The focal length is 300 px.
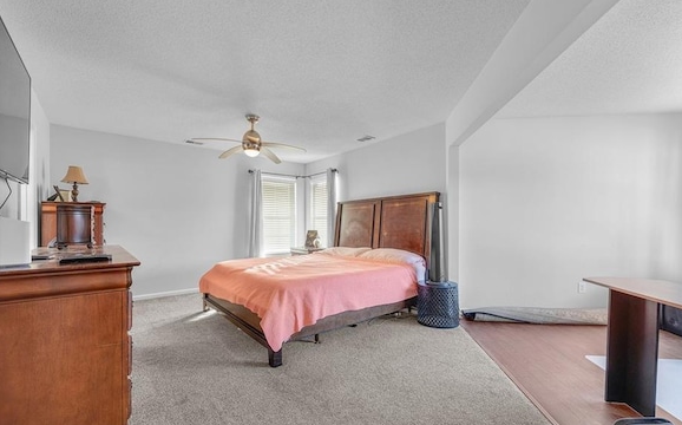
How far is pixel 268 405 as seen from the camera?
2024mm

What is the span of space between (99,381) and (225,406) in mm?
855

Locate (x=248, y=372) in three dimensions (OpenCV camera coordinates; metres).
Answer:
(-0.77, 1.33, 2.47)

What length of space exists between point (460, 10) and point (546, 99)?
217 centimetres

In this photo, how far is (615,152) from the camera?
12.8 ft

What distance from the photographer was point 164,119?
13.2 feet

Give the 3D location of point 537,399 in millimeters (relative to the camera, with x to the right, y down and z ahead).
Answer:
(1415, 1348, 2105)

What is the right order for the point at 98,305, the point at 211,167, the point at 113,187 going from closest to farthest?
the point at 98,305 < the point at 113,187 < the point at 211,167

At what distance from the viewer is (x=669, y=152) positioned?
3835 millimetres

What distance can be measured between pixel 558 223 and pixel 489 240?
913mm

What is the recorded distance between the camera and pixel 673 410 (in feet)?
6.61

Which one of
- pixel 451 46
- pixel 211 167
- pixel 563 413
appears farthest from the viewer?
pixel 211 167

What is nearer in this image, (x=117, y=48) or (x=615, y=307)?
(x=615, y=307)

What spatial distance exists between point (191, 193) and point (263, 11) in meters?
4.10

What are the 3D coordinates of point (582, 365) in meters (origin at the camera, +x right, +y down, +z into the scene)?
(2.16, 1.37, 2.62)

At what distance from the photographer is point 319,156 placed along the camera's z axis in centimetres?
627

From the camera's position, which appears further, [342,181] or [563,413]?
[342,181]

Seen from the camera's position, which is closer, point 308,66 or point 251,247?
point 308,66

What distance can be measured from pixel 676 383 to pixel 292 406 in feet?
10.0

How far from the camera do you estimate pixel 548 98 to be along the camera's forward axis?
342 centimetres

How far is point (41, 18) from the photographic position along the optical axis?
6.74 feet

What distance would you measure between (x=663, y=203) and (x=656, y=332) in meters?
3.04

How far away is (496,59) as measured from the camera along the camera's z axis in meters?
2.43
